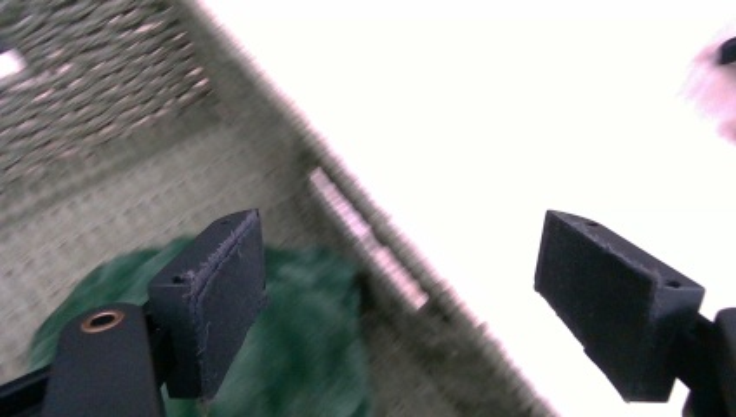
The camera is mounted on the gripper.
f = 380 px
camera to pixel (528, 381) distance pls Depth: 11.4 centimetres.
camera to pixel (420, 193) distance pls Depth: 27.8 centimetres.
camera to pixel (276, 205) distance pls Depth: 25.9 centimetres.
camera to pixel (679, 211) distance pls Depth: 28.8 centimetres.
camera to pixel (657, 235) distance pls Depth: 27.7 centimetres.
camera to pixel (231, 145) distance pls Depth: 27.8 centimetres.
